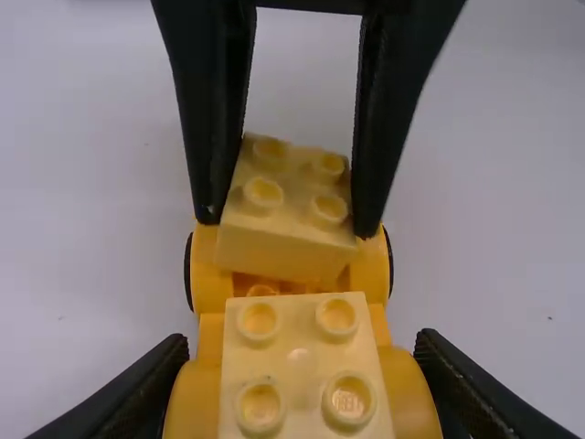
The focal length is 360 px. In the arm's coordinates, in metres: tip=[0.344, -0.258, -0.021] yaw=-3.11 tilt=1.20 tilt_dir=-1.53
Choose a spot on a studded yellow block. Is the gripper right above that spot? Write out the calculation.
Studded yellow block: at (297, 366)
Going straight down, the gripper lands at: (302, 352)
Gap right in the picture ≈ 0.000 m
Gap up in the picture ≈ -0.013 m
Picture right, in the arm's axes = (cos(yaw), sin(yaw)) = (cos(-3.11), sin(-3.11)) = (-1.000, -0.032)
Picture up, in the arm's axes = (-sin(yaw), cos(yaw)) = (0.032, -1.000)
Move = gap right × picture right + gap up × picture up = 0.000 × (-1.000, -0.032) + (-0.013) × (0.032, -1.000) = (0.000, 0.013) m
Goal = tip + move = (0.344, -0.258) + (0.000, 0.013) = (0.344, -0.245) m
Length of the move = √(0.000² + 0.013²) = 0.013 m
Lined up (within 0.02 m)? 0.013 < 0.02, so yes
